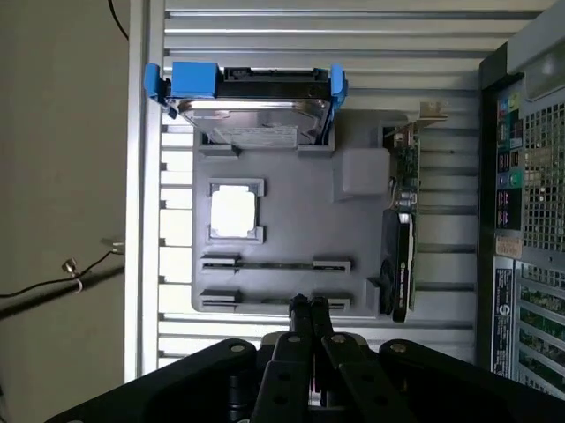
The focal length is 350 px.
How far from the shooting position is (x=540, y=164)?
10.68 inches

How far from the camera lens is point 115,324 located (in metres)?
1.250

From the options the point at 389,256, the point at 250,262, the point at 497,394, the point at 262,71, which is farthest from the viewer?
the point at 250,262

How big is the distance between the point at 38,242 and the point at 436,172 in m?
1.432

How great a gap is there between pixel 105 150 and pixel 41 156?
0.259 metres

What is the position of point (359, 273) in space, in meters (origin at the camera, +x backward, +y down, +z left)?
(-0.343, 0.057, -0.077)

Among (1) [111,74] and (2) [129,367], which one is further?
(1) [111,74]

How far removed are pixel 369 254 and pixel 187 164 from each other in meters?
0.207

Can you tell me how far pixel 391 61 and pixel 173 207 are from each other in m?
0.272

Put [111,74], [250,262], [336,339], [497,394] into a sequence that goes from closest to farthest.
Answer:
[497,394] < [336,339] < [250,262] < [111,74]

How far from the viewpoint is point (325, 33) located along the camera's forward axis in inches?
14.01

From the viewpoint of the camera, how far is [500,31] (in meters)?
0.346

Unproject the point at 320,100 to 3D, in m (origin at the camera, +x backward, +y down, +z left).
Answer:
(-0.200, -0.067, -0.022)

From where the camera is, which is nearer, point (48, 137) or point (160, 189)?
point (160, 189)

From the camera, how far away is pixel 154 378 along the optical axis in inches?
3.38

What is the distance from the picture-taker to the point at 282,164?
347 millimetres

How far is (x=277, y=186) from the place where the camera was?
0.347 meters

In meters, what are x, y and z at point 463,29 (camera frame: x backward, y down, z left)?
(-0.348, -0.189, -0.184)

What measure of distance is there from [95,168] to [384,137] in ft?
4.056

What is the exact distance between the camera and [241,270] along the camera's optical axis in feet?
1.149

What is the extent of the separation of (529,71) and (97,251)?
1.345 m

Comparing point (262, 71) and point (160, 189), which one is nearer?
point (262, 71)

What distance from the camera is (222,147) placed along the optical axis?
1.031 feet
